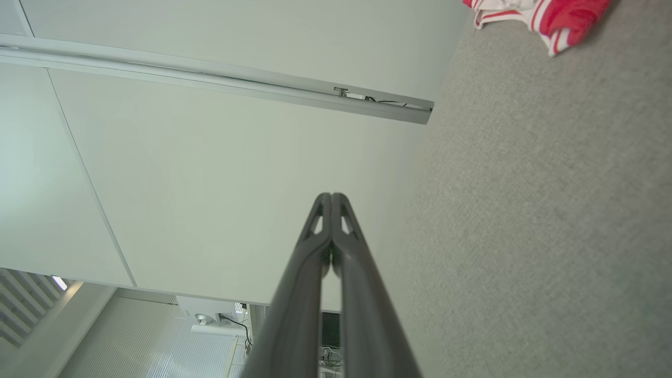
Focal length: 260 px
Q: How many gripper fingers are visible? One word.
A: Two
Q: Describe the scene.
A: The view is tilted, with a gripper in front of a plain grey, carpet-like surface and large pale panels with a long rail across them. A red and white piece of fabric lies at the top right. Some equipment and cables are visible in the background at the lower left.
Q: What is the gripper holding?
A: Nothing
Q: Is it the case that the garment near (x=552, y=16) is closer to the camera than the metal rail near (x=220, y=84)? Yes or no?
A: Yes
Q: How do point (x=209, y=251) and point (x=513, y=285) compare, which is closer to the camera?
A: Point (x=513, y=285)
